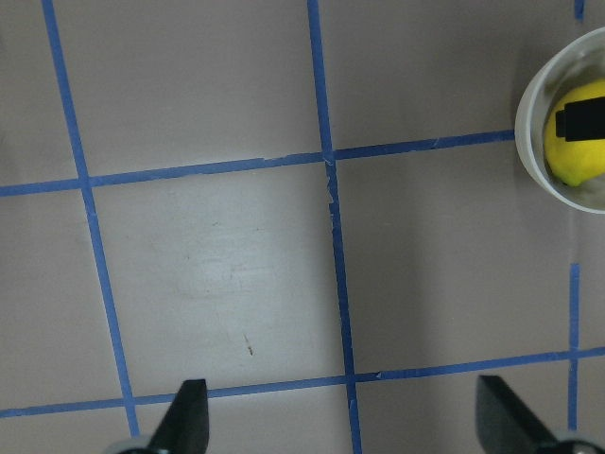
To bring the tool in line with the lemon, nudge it right.
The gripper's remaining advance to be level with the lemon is 23.1 cm.
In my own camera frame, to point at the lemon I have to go up.
